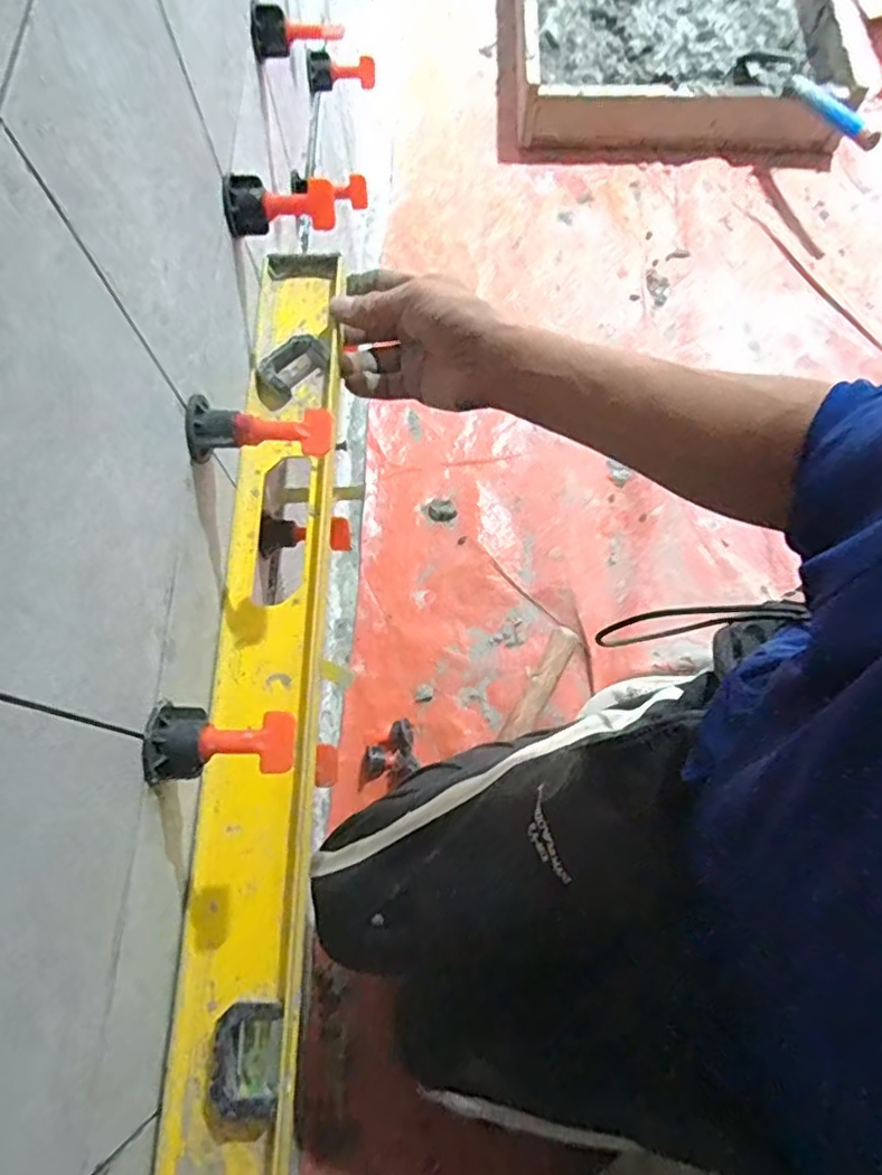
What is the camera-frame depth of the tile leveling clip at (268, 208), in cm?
38.4
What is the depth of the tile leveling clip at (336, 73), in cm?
61.9
